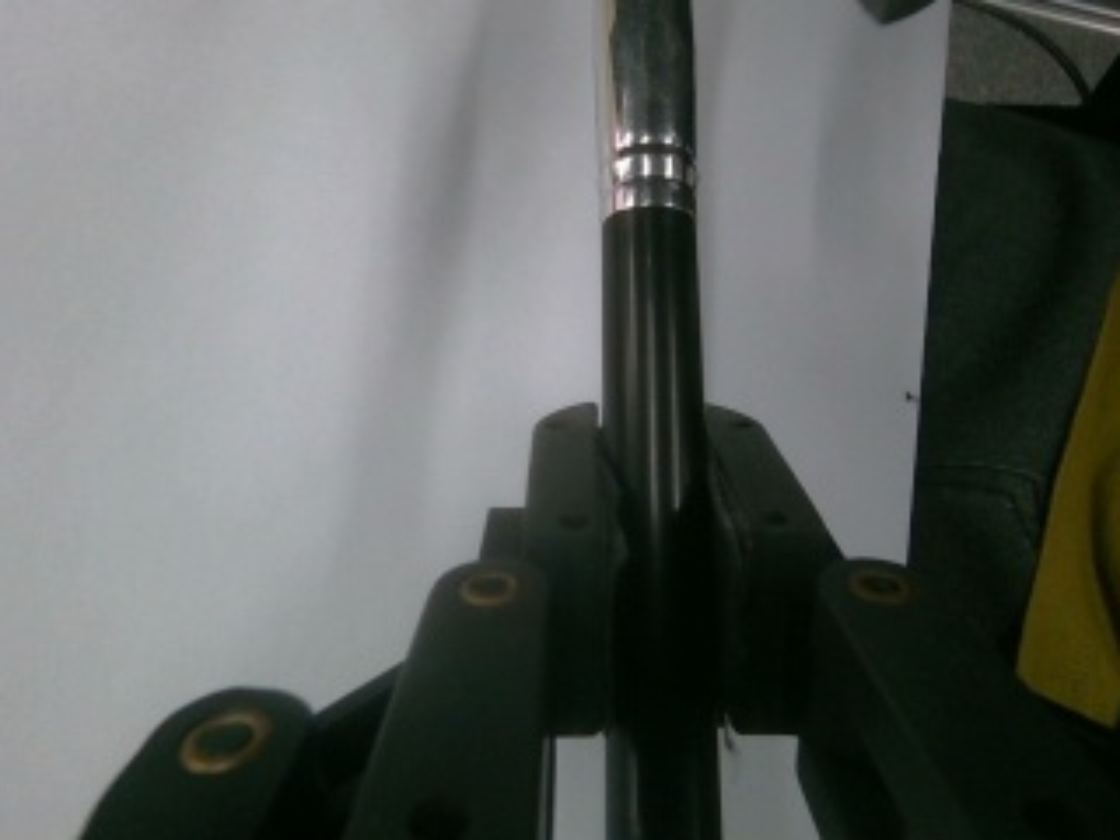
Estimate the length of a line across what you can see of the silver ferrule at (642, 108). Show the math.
Actual size ~ 1.0 cm
Edges: (600, 108), (691, 108)
Apparent size = 691 - 600 = 91 px
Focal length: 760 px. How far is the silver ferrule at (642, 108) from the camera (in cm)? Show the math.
Distance from the camera = focal length * actual size / apparent size = 760 * 1.0 / 91 = 8.4 cm
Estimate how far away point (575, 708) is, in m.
0.070
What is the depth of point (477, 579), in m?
0.068
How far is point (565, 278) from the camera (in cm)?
15.9
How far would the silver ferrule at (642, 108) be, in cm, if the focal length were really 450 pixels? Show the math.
Distance from the camera = focal length * actual size / apparent size = 450 * 1.0 / 91 = 4.9 cm
